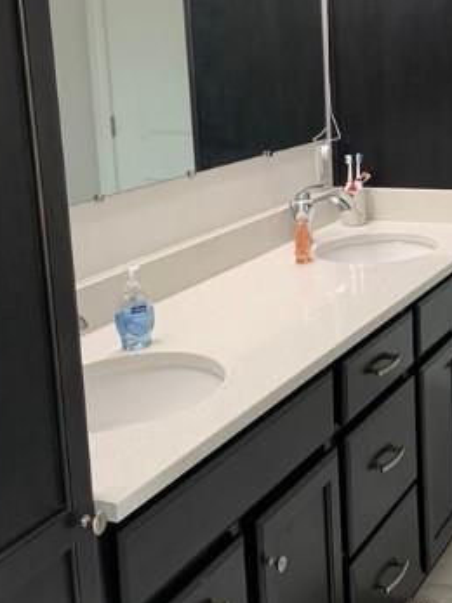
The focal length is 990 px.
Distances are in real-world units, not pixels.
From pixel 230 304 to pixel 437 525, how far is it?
34.2 inches

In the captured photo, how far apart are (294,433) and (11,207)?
862mm

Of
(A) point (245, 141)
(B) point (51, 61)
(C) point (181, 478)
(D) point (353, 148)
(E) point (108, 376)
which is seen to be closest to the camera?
(B) point (51, 61)

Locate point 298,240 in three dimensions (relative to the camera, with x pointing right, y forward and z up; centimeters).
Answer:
(19, 260, 16)

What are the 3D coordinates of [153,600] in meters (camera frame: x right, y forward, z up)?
(-0.10, 1.47, -0.43)

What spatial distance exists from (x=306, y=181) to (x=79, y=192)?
1130 mm

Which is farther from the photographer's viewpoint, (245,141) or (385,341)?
(245,141)

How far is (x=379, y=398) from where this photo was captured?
220cm

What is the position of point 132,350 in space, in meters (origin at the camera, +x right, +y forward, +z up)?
(-0.17, 1.92, -0.09)

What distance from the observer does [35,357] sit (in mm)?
1149

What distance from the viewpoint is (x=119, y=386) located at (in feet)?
6.17

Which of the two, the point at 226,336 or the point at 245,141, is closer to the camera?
the point at 226,336

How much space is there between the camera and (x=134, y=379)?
1.90 meters

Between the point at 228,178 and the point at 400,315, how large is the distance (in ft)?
2.09

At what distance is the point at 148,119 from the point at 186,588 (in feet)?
3.65

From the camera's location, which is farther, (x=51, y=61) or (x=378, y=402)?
(x=378, y=402)

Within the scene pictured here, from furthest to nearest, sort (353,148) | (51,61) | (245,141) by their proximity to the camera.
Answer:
1. (353,148)
2. (245,141)
3. (51,61)

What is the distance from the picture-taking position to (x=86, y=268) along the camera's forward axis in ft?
6.92

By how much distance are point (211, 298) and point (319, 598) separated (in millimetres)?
718

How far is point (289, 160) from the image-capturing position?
115 inches

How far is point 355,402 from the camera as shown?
2034 mm

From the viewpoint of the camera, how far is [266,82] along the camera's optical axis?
2733 millimetres

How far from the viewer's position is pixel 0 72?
106 cm
